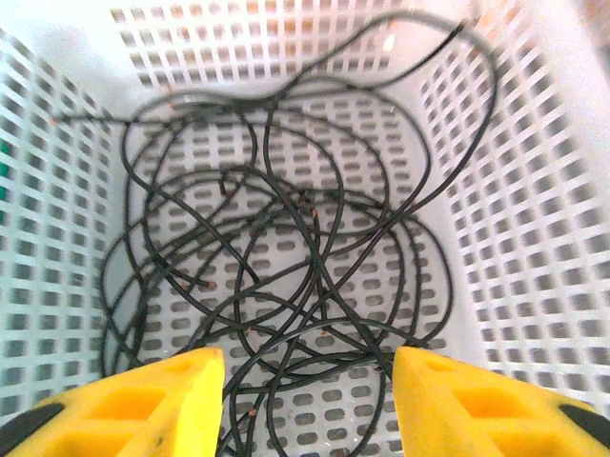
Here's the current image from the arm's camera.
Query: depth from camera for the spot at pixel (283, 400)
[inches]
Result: 7.6 inches
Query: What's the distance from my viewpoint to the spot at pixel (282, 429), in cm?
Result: 18.9 centimetres
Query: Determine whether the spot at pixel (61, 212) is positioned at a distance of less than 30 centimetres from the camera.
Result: yes
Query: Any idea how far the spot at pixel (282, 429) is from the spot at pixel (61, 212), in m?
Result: 0.154 metres
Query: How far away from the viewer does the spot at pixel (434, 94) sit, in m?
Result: 0.228 metres
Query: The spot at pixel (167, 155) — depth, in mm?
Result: 232 millimetres
